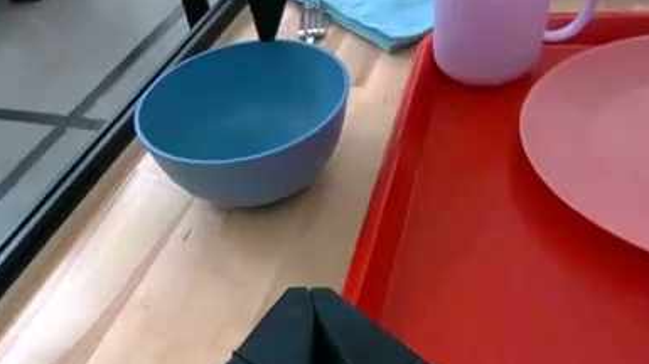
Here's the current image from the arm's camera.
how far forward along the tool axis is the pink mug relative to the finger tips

Roughly 33.6 centimeters

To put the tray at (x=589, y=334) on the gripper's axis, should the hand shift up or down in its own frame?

Down

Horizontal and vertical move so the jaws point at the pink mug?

16.9 centimeters to the right / 5.1 centimeters up

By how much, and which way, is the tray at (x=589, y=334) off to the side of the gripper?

16.1 centimeters to the right

